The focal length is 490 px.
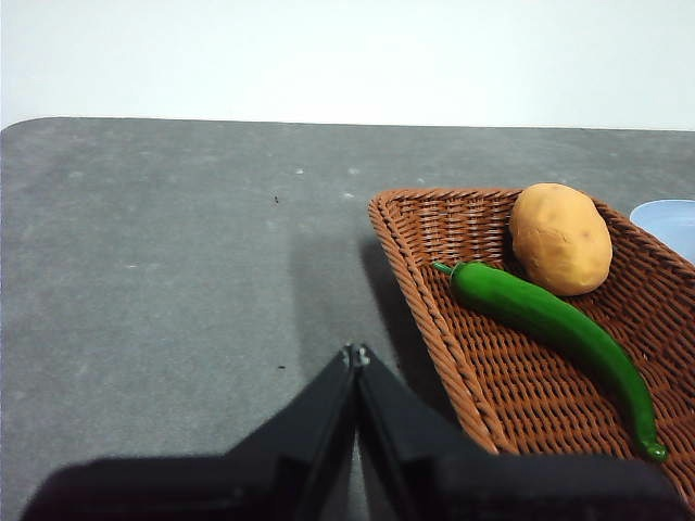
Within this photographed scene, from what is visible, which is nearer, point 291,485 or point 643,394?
point 291,485

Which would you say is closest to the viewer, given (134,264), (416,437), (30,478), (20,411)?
(416,437)

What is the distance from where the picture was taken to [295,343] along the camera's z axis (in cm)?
32.2

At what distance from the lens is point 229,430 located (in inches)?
10.23

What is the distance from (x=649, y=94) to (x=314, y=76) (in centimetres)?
55.0

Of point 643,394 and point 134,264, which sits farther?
point 134,264

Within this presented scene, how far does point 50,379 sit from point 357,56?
0.583 m

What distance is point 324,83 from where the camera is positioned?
71.7 cm

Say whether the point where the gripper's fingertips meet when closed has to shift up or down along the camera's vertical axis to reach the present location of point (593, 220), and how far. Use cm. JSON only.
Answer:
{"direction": "up", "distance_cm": 5.5}

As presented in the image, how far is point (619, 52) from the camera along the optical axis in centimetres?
76.2

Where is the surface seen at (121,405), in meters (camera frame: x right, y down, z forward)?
(-0.127, 0.078, 0.268)

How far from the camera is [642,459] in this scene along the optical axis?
246 millimetres

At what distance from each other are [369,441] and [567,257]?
0.914 ft

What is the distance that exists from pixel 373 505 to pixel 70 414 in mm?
221

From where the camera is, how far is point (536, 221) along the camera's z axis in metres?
0.354

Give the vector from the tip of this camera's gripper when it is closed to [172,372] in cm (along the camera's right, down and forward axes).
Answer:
(-10.8, 3.9, 15.9)

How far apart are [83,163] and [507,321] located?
0.483 m

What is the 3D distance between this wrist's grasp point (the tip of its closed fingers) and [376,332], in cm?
20.6

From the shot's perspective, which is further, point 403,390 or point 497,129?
point 497,129

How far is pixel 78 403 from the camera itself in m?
0.267

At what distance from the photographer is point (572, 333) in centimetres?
29.3

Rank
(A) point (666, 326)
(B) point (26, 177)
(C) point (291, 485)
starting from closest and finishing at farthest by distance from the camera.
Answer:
(C) point (291, 485) < (A) point (666, 326) < (B) point (26, 177)

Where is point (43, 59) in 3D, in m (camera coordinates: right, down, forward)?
(-0.404, -0.262, 0.640)

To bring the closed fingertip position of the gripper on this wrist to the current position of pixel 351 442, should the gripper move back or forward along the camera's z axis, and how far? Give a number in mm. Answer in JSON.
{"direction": "back", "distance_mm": 18}

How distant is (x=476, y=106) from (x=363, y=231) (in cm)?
41.9

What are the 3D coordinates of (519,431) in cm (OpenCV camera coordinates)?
(8.5, 8.8, 25.6)

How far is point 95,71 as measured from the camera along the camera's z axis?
658 mm
